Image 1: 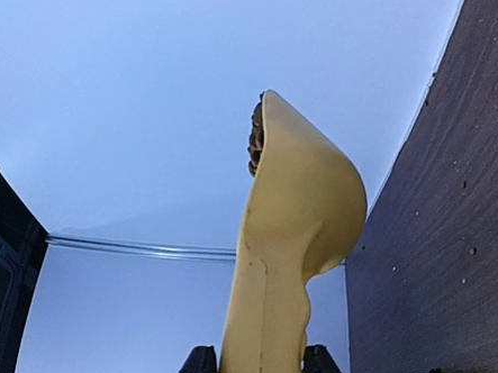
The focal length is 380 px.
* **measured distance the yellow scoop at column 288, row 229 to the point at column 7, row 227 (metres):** 3.405
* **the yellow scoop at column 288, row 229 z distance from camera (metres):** 0.118
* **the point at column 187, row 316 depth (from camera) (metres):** 1.026
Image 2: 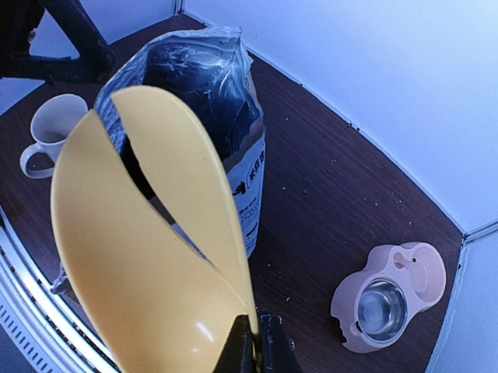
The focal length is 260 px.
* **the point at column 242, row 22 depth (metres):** 0.650
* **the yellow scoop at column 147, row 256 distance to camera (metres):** 0.083
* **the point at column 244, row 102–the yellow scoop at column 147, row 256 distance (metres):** 0.139
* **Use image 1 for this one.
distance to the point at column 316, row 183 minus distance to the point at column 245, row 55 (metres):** -0.426
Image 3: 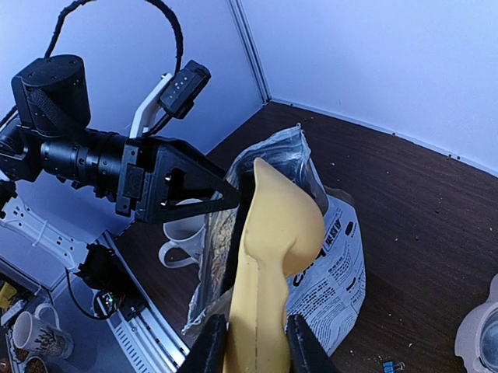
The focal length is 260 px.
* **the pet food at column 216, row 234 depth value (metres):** 0.232
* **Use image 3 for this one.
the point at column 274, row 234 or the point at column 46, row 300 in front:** point at column 274, row 234
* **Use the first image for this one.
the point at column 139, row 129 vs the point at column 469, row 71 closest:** point at column 469, row 71
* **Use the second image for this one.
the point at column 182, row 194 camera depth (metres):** 0.077
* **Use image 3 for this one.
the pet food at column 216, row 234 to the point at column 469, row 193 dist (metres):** 0.571
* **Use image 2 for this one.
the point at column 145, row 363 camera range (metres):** 0.082
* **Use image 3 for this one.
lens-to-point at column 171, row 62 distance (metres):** 0.663
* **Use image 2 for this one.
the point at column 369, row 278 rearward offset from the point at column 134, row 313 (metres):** 0.324
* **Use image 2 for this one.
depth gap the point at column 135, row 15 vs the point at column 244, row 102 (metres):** 0.428
